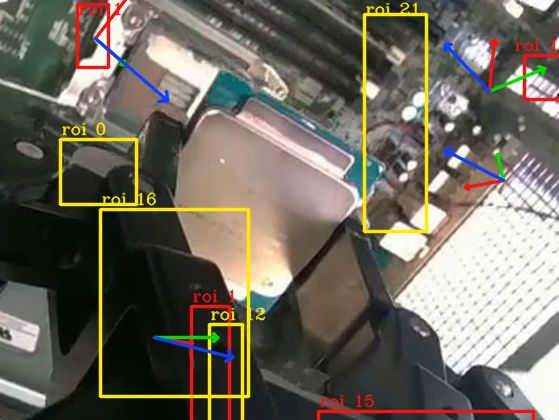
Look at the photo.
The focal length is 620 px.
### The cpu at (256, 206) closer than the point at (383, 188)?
yep

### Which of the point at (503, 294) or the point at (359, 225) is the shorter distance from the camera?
point at (359, 225)

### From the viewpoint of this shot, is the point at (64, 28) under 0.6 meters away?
yep

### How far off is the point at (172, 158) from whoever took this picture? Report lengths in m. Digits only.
0.126

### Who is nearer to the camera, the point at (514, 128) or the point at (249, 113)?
point at (249, 113)

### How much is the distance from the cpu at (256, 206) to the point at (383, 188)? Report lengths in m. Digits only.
0.235

